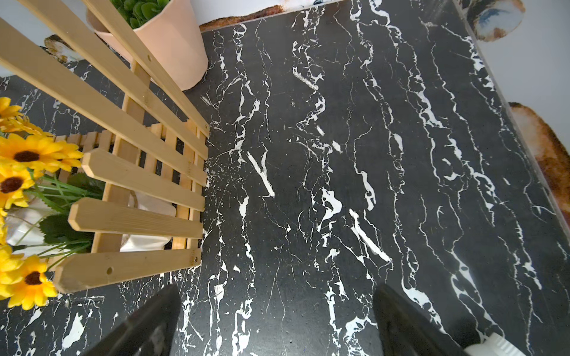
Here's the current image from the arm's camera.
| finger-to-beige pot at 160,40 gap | 326 mm |
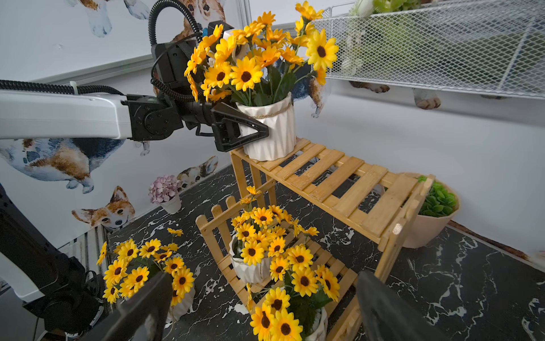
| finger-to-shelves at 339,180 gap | 182 mm |
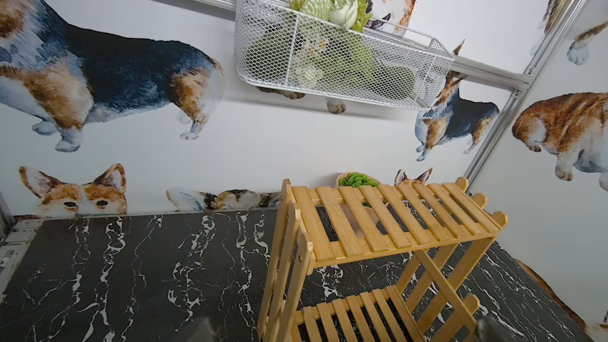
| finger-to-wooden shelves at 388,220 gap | 216 mm |
